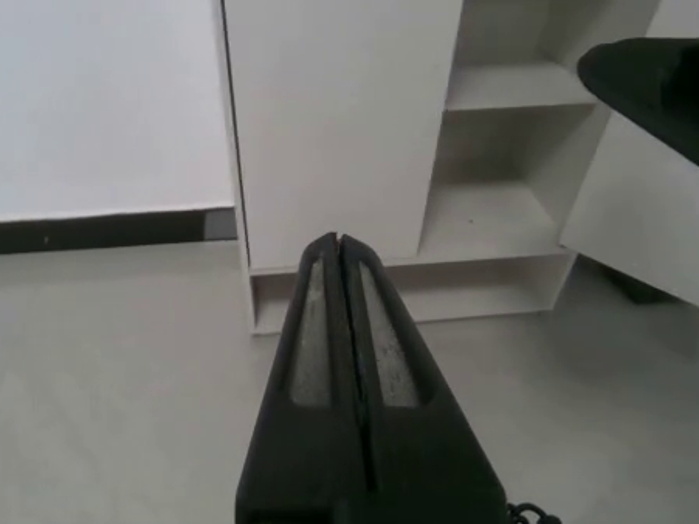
please estimate depth for point [574, 506]
No need to be exact. -> 58 centimeters
please estimate depth for point [87, 146]
No need to be exact. -> 74 centimeters
please estimate depth for the cabinet at pixel [340, 127]
No need to be exact. -> 54 centimeters
please estimate depth for point [276, 216]
No need to be exact. -> 59 centimeters
